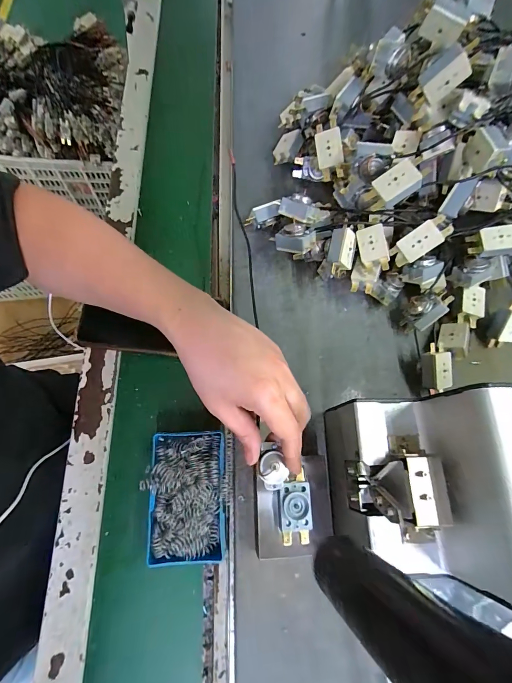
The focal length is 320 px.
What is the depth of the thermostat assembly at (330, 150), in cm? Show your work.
Endpoints: (322, 130), (329, 180)
True size ≈ 5.8 cm
Size in the image = √((329 - 322)² + (180 - 130)²) = 50 px
Depth = focal length × true size / size in the image = 320 × 5.8 / 50 = 37.1 cm
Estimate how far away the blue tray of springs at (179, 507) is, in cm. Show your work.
Endpoints: (182, 432), (188, 563)
True size ≈ 12.4 cm
Size in the image = √((188 - 182)² + (563 - 432)²) = 131 px
Depth = focal length × true size / size in the image = 320 × 12.4 / 131 = 30.3 cm
